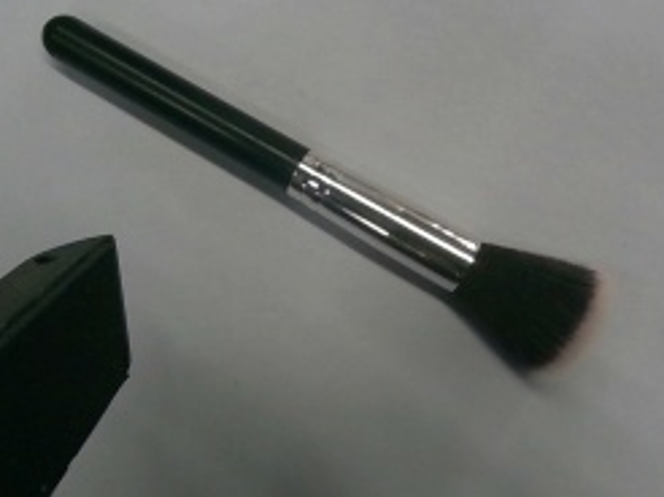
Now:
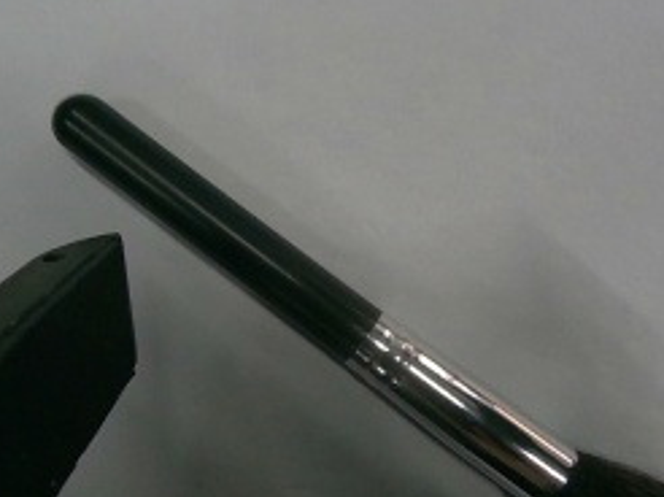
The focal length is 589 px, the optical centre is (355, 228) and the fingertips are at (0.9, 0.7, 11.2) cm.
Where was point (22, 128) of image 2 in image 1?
[19, 54]
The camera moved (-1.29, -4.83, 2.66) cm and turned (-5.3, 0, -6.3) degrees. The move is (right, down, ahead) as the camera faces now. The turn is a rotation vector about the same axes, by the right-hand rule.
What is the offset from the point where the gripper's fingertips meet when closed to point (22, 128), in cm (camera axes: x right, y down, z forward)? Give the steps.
In image 1: (19, 54)
Lens distortion: small
Corrected for the turn = (19, 54) rotated by (5.3, 0, 6.3) degrees = (32, -45)
Disparity in y = -45 - 128 = -173 px
Pixels from centre = -45 - 228 = -273 px
Depth = (focal length × move down - pixels from centre × move ahead) / disparity = (589 × (-4.83) - (-273) × 2.66) / (-173) = (-2844.87 - (-726.18)) / (-173) = -2118.69 / (-173) = 12.2 cm
Right of the camera = (x - centre x) × depth / focal length = (22 - 355) × 12.2 / 589 = -6.9 cm
Down from the camera = (y - centre y) × depth / focal length = (128 - 228) × 12.2 / 589 = -2.1 cm
Offset = (right, down, depth) - fingertips = (-6.9, -2.1, 12.2) - (0.9, 0.7, 11.2) = (-7.8, -2.8, 1.0) cm
Between the fingers? no
